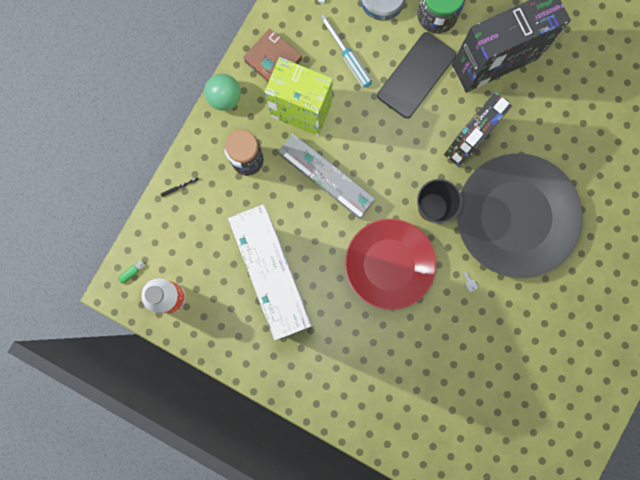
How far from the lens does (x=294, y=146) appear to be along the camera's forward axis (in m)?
1.467

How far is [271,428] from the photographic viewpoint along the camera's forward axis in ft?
6.076

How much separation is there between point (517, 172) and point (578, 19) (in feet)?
1.046

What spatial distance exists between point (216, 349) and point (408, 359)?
0.347 metres

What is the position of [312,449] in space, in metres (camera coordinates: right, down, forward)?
(-0.017, 0.485, 1.881)

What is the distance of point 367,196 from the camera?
4.783 feet

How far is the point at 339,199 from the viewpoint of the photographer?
1.457 metres

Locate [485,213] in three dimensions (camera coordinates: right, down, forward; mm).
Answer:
(303, -48, 1486)

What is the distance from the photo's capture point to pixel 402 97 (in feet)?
4.935

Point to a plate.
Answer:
(390, 264)

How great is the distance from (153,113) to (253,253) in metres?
1.214

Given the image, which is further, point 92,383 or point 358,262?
point 358,262

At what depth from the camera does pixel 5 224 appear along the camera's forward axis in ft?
7.330

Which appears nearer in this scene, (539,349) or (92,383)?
(92,383)

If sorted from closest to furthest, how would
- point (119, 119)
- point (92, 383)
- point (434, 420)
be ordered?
point (92, 383)
point (434, 420)
point (119, 119)

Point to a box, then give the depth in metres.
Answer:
(270,272), 1.168 metres

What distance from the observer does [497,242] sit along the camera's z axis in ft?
4.858

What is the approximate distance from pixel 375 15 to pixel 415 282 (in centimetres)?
49.9

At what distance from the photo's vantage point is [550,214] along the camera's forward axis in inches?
58.51
